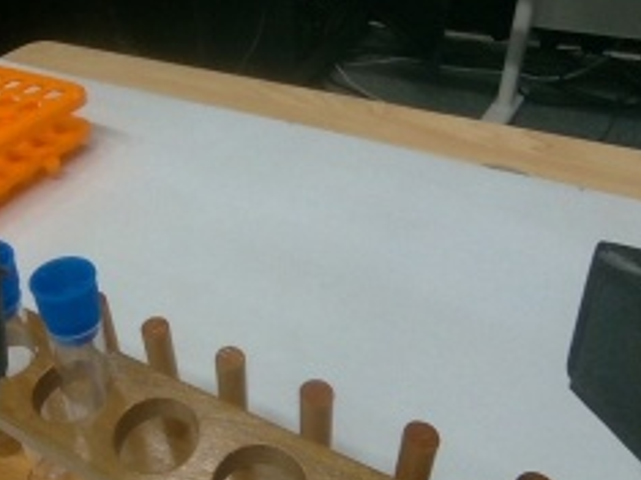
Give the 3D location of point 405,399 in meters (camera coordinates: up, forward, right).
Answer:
(-0.069, 0.265, 0.035)

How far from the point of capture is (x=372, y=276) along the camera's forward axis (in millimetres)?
324

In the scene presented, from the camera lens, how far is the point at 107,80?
563 mm

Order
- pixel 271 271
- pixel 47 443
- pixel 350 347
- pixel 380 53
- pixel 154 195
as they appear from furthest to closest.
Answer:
pixel 380 53 > pixel 154 195 > pixel 271 271 > pixel 350 347 > pixel 47 443

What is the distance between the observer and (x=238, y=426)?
0.154 m

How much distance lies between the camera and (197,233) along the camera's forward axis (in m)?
0.351

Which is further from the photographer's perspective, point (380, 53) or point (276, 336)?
point (380, 53)

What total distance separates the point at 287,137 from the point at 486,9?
1.875 metres

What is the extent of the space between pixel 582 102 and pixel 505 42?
46.3 centimetres

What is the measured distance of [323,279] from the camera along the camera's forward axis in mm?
322

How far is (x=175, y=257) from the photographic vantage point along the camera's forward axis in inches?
13.16

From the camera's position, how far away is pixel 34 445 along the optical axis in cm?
15.2

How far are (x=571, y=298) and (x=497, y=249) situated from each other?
0.045 m

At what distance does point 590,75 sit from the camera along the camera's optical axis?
194.1cm

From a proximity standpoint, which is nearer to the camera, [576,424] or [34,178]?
[576,424]

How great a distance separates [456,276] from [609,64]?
1943mm

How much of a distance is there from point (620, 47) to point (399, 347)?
2.001 meters

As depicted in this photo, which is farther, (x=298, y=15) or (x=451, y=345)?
(x=298, y=15)

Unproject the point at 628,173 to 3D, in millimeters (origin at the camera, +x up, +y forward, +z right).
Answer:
(46, 440, 206)

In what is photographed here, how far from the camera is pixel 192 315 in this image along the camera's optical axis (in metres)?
0.300

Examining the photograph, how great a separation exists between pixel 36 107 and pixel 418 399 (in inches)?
12.28

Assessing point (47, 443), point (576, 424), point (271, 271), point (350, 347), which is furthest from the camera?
point (271, 271)

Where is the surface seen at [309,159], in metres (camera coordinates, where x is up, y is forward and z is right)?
(0.056, 0.416, -0.009)
